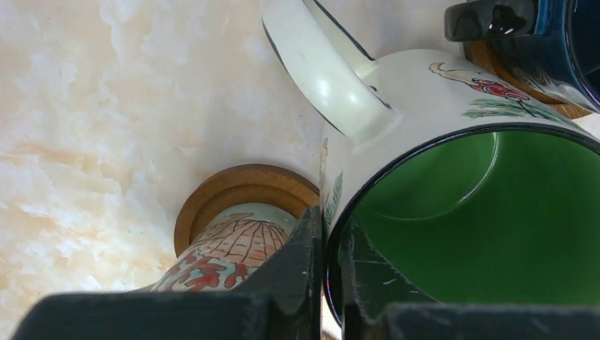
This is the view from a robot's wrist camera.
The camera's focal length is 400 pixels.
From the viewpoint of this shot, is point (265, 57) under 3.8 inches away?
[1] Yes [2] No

[2]

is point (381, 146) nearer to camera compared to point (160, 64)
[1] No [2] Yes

[2]

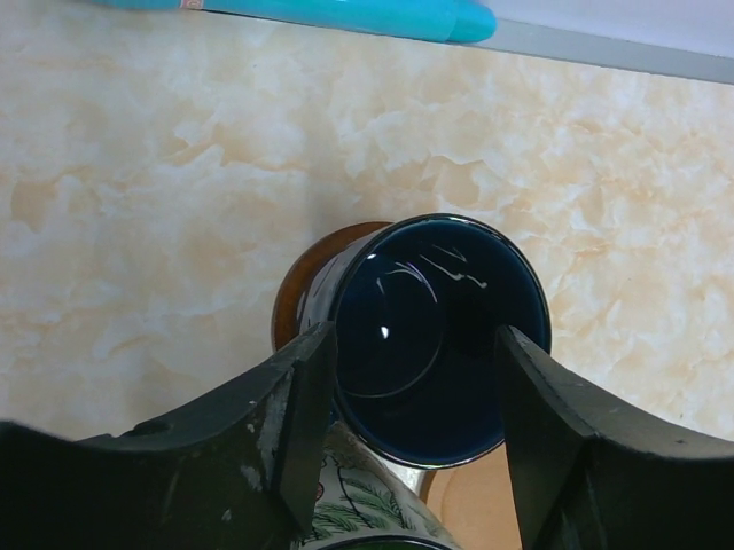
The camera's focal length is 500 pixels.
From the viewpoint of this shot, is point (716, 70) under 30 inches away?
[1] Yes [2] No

[1]

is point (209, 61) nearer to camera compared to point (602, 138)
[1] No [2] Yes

[2]

